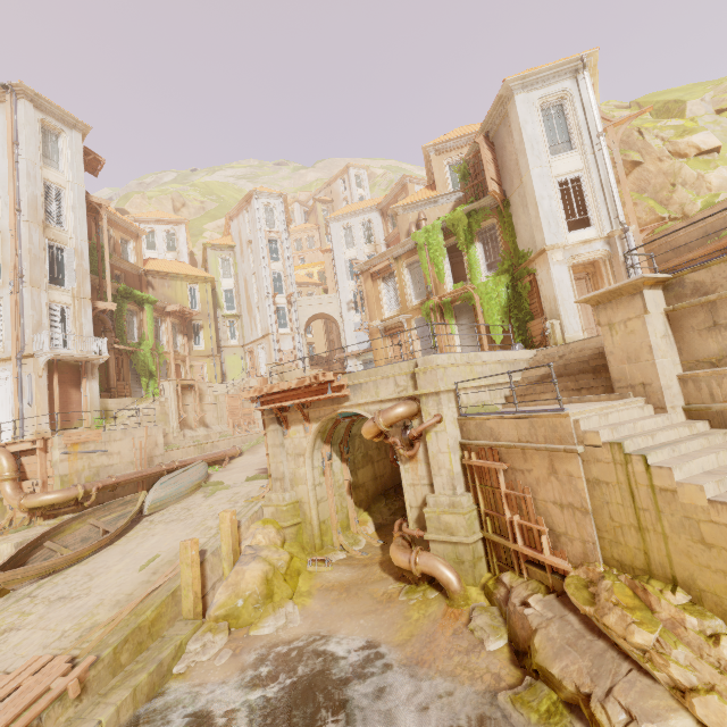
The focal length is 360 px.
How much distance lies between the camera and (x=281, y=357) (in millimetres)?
38000

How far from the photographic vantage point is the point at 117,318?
2789 cm

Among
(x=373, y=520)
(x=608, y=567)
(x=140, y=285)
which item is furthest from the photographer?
(x=140, y=285)

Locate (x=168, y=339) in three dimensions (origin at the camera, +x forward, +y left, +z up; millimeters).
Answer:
(33312, 17853, 2238)

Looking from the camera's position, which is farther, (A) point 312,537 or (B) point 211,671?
(A) point 312,537

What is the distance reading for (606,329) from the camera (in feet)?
28.1

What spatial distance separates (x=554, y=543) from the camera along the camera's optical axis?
7.75 meters

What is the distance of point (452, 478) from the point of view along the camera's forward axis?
10.1m

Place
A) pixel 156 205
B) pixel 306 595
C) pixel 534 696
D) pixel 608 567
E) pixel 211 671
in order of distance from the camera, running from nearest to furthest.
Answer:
1. pixel 534 696
2. pixel 608 567
3. pixel 211 671
4. pixel 306 595
5. pixel 156 205

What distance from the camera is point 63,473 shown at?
1471 centimetres

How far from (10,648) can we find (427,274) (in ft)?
73.6

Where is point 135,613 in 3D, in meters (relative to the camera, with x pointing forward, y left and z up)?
(9.12, 5.71, -6.28)

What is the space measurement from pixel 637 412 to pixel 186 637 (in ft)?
38.8

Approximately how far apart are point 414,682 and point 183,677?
17.7 feet

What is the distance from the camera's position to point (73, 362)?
2166cm

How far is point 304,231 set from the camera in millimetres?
64312

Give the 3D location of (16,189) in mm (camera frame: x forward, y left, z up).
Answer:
(20484, 19556, 9826)

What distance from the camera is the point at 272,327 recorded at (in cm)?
3803

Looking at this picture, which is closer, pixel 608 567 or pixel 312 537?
pixel 608 567

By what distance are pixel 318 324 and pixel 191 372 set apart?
20.7m

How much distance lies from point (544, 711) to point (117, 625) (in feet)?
30.9

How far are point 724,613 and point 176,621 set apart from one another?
1162cm

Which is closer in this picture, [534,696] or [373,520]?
[534,696]
